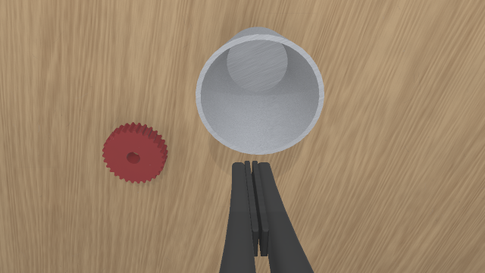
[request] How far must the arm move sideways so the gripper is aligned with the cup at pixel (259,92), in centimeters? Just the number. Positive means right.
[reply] 1.9
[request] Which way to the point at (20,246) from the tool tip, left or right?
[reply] left
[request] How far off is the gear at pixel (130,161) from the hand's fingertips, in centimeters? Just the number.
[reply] 21.1
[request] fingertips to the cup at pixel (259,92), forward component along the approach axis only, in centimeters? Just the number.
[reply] 16.4
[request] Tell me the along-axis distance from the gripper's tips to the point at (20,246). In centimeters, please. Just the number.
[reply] 19.4
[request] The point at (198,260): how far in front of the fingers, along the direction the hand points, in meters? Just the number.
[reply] 0.182
